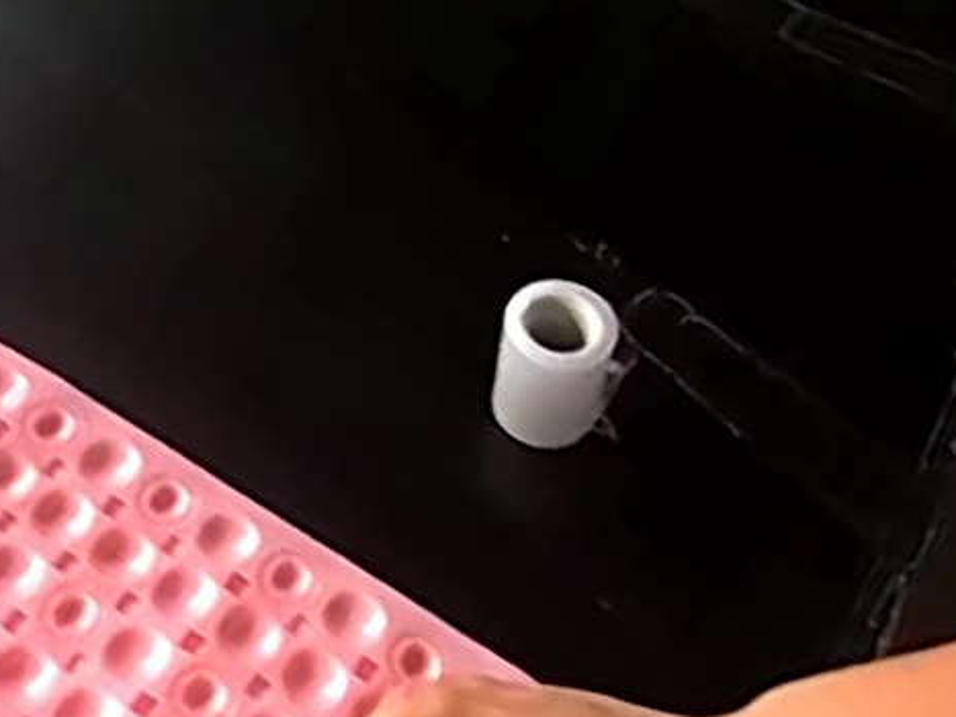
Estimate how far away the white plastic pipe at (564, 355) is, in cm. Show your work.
Edges: (556, 279), (556, 451)
Actual span ≈ 7.9 cm
Span in the image = 451 - 279 = 172 px
Focal length ≈ 1350 px
Distance = focal length * actual span / span in the image = 1350 * 7.9 / 172 = 62.0 cm
